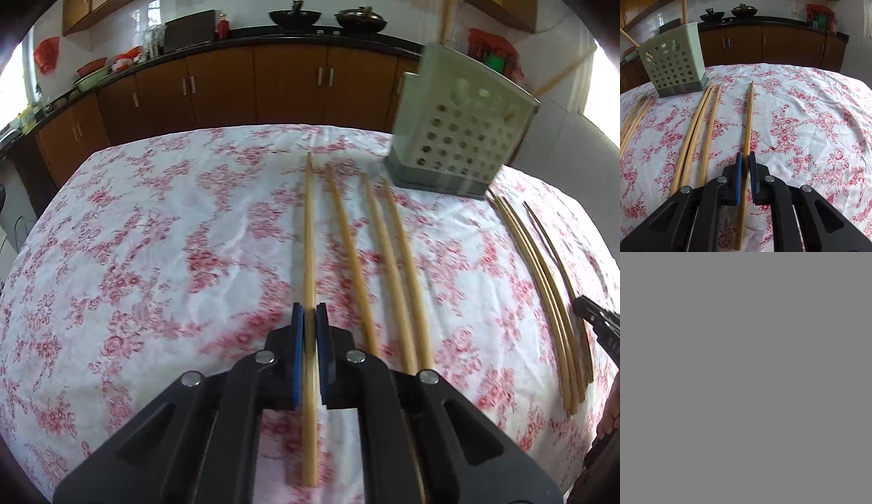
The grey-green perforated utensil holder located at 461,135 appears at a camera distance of 16.2 centimeters.
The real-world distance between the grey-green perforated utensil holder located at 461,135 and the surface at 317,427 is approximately 24.0 centimeters.
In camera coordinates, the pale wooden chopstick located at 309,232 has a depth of 16.4 centimeters.
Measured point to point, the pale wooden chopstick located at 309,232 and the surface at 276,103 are 124.9 centimeters apart.
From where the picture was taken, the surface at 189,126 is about 116.3 centimeters away.
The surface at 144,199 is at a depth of 18.4 centimeters.
